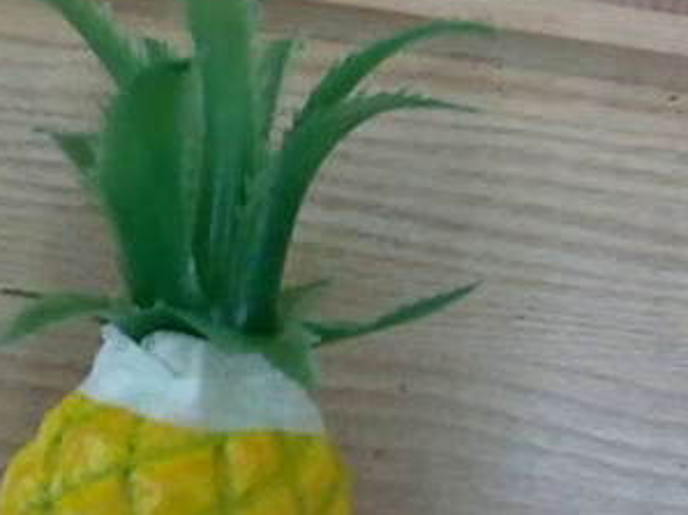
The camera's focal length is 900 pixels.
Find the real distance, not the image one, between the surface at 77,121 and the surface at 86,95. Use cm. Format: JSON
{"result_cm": 0.6}
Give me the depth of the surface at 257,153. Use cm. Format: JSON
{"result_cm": 12.8}
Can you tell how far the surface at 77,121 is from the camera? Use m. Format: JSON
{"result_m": 0.178}
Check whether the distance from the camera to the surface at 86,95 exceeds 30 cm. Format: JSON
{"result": false}
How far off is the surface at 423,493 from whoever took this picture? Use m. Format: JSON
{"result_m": 0.172}
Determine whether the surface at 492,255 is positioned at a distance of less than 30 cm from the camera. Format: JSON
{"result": true}
